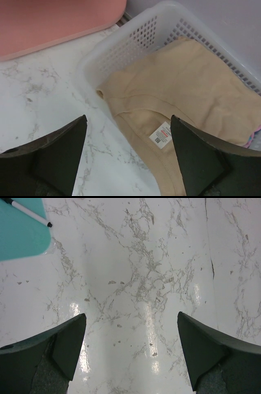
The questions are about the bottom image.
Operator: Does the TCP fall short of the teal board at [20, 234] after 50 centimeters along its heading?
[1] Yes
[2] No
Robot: 2
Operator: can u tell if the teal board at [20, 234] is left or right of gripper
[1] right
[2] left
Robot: 2
